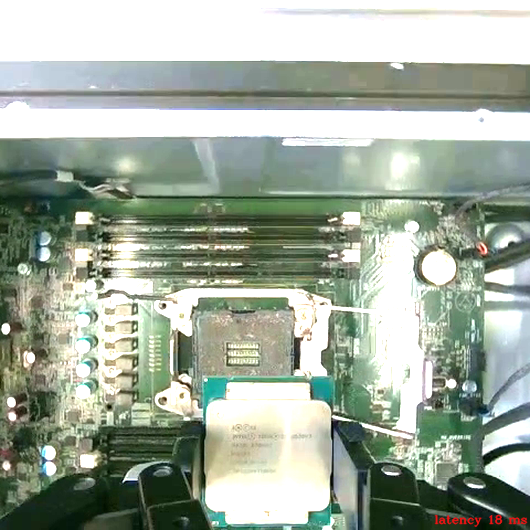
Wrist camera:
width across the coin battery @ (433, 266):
25 mm
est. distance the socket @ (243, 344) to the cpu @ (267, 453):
109 mm
